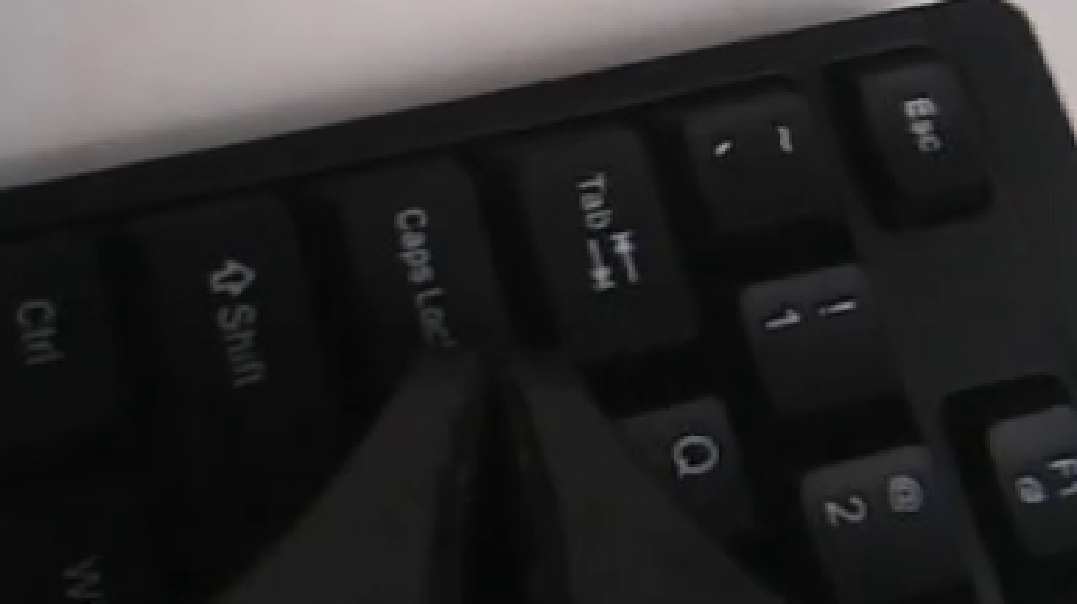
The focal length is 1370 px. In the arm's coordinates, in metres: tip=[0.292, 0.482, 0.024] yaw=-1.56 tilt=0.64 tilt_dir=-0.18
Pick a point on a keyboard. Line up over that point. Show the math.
Keyboard: at (821, 258)
Spot straight below the gripper: (436, 518)
Gap right in the image ≈ 0.036 m
Gap up in the image ≈ 0.027 m
Image right, in the arm's axes = (cos(yaw), sin(yaw)) = (cos(-1.56), sin(-1.56)) = (0.011, -1.000)
Image up, in the arm's axes = (-sin(yaw), cos(yaw)) = (1.000, 0.011)
Move = gap right × image right + gap up × image up = 0.036 × (0.011, -1.000) + 0.027 × (1.000, 0.011) = (0.027, -0.036) m
Target = tip + move = (0.292, 0.482) + (0.027, -0.036) = (0.319, 0.446) m
Distance to move = √(0.027² + (-0.036)²) = 0.045 m
Lined up already (within 0.02 m)? 0.045 ≥ 0.02, so no
